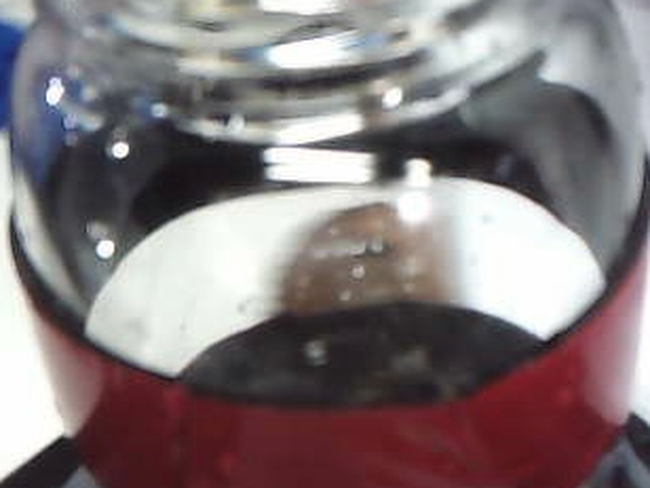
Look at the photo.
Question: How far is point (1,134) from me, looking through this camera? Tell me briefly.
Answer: Roughly 46.3 cm from the viewpoint.

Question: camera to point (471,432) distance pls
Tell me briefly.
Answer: Close to 5.3 cm.

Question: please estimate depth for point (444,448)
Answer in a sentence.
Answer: The camera is 5.3 cm from point (444,448).

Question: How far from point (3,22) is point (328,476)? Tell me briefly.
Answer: Around 48.9 cm.

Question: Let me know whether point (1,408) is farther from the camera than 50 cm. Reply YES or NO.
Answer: NO.

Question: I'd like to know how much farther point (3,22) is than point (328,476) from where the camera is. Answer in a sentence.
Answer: Point (3,22) sits 44.2 cm further back.

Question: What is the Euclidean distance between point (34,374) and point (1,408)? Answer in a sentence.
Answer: It's about 1.6 cm.

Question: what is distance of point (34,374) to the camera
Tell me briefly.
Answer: 33.0 cm.

